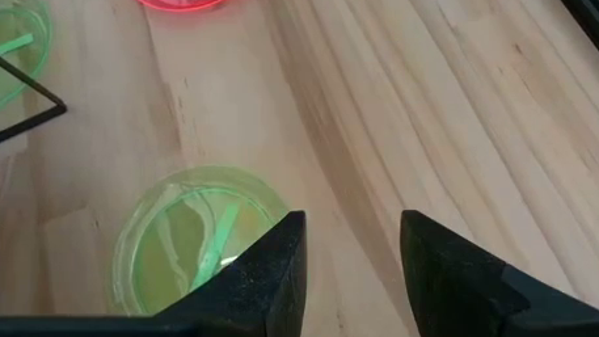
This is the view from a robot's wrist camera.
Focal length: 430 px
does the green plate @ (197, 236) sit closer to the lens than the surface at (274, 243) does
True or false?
False.
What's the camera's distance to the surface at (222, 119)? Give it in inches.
15.6 in.
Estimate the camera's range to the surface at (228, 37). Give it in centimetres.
42.6 cm.
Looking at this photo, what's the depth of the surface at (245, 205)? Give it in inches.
14.4 in.
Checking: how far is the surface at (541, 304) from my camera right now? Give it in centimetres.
6.0 cm.
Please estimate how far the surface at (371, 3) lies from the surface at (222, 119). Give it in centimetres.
18.9 cm.
